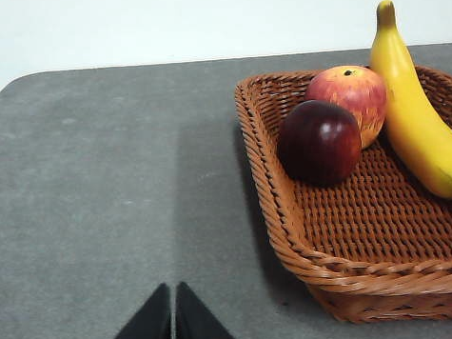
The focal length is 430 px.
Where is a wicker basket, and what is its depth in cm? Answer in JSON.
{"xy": [379, 249], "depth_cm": 28.1}
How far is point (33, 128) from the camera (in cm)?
52.2
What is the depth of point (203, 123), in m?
0.50
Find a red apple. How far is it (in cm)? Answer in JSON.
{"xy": [353, 87], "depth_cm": 35.7}
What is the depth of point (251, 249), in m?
0.31
